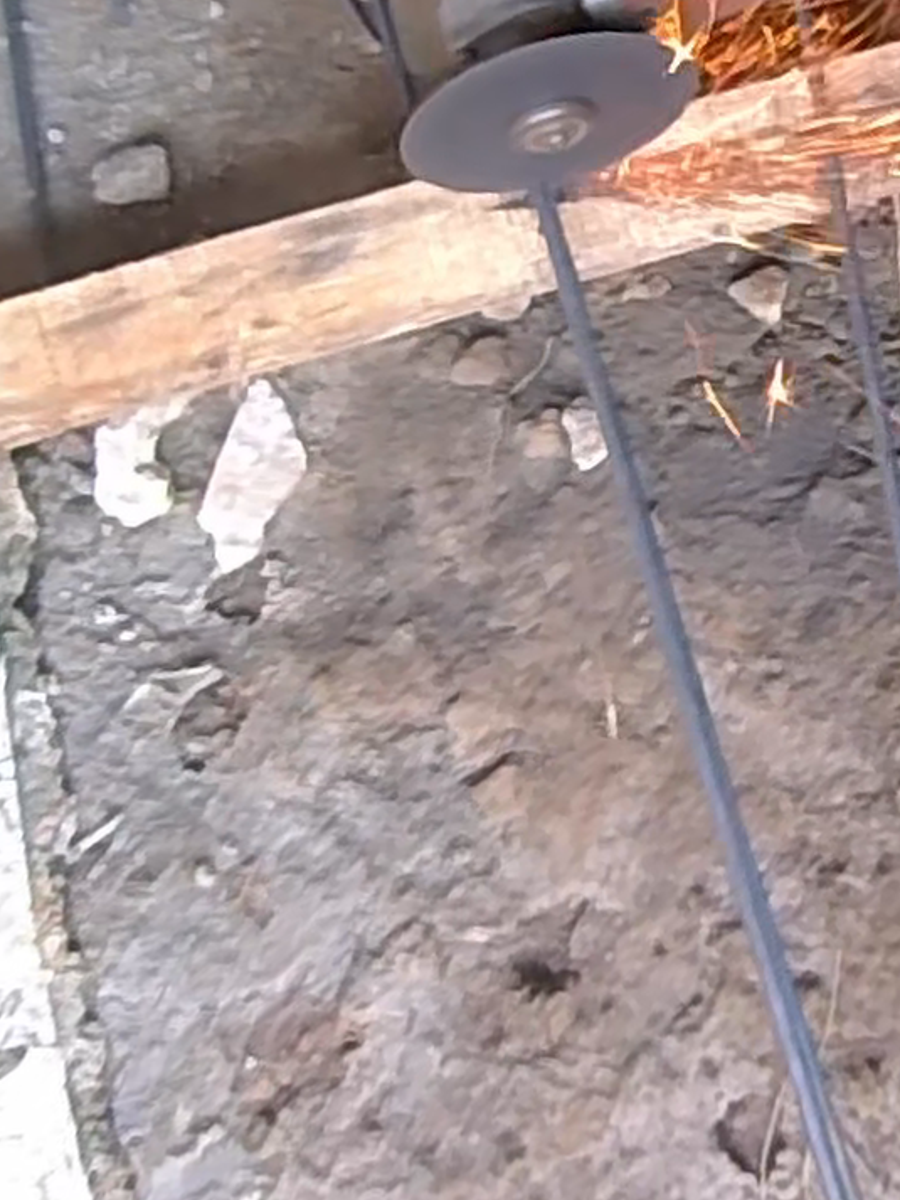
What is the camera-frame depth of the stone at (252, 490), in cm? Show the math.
Edge pixels: (285, 401), (215, 574)
Physical size across the line of sight ≈ 8.4 cm
Size in the image = √((285 − 215)² + (574 − 401)²) = 187 px
Focal length ≈ 1260 px
Depth = focal length × physical size / size in the image = 1260 × 8.4 / 187 = 56.6 cm
